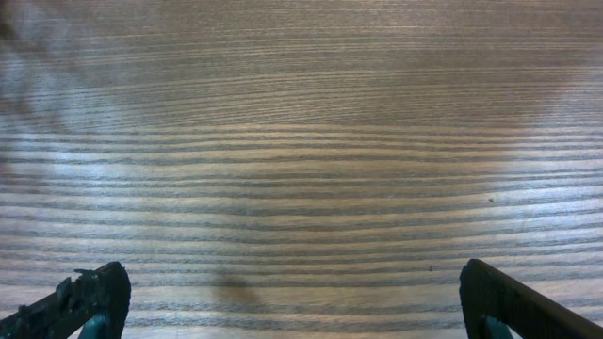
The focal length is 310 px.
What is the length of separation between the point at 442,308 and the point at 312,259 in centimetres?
7.7

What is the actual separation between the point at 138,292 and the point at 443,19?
0.807ft

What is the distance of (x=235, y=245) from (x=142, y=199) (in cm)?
5.6

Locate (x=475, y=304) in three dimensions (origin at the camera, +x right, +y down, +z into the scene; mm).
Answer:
(47, 37, 82)

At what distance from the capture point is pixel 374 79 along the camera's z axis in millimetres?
200

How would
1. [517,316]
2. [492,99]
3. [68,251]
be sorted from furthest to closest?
[492,99] → [68,251] → [517,316]

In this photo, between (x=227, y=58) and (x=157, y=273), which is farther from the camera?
(x=227, y=58)

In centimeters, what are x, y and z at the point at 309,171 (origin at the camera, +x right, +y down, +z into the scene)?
(0.4, 0.1, 17.9)

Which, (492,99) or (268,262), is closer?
(268,262)

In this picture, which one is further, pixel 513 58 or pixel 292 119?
pixel 513 58

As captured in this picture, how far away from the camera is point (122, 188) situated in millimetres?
166

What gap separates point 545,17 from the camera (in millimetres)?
229

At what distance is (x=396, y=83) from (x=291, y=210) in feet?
0.356

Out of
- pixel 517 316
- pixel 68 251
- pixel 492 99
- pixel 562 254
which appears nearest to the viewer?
pixel 517 316

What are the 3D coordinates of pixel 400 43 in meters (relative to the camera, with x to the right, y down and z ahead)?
(0.067, -0.087, 0.210)

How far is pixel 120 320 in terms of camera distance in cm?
8.6

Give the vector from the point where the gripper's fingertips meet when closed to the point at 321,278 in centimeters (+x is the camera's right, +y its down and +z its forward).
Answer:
(1.1, 2.5, 7.0)

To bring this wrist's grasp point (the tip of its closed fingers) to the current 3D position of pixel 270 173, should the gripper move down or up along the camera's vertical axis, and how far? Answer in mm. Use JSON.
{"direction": "up", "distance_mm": 32}

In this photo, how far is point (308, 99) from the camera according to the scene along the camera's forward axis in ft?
0.628

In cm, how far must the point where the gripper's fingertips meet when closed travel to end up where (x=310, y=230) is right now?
7.6

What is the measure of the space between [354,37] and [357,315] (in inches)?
6.86

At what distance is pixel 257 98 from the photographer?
188 mm

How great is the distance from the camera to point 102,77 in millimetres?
182

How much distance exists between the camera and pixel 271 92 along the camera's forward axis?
19.0cm

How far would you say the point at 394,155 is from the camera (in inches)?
7.38

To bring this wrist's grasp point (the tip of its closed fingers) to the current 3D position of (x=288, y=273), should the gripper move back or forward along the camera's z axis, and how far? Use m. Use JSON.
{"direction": "forward", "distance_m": 0.069}

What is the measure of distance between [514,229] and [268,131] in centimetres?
16.0
